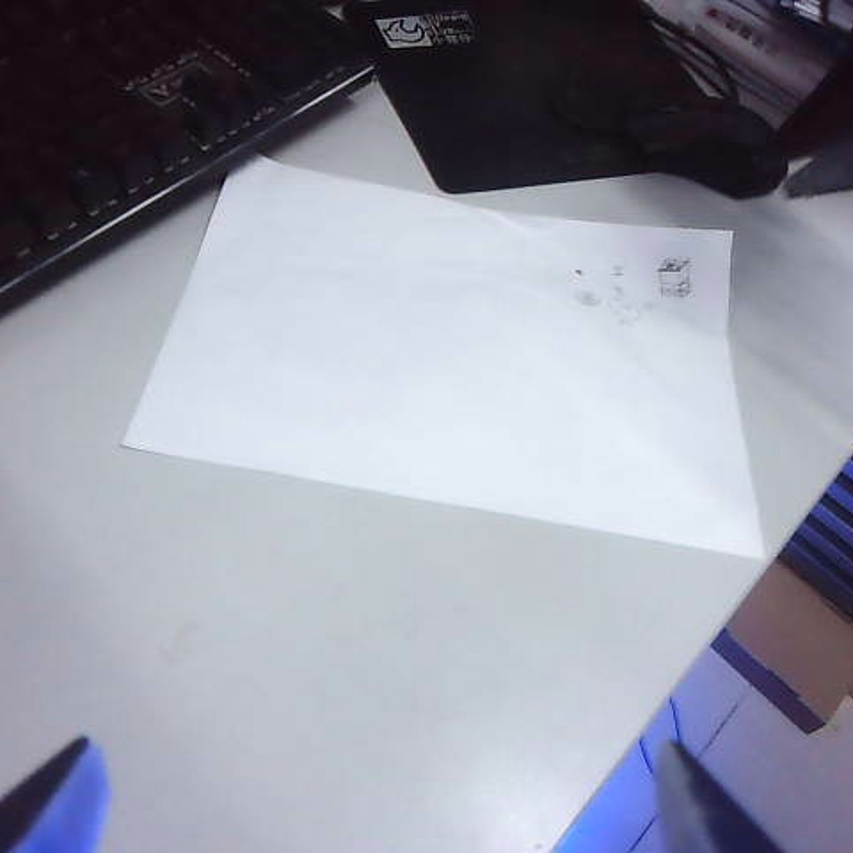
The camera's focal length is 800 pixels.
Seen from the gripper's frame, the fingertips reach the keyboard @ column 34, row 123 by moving 19.6 cm to the left, 1.9 cm up and 34.7 cm forward.
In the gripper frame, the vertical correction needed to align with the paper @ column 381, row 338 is 8.0 cm down.
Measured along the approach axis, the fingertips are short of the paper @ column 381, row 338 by 31.7 cm.
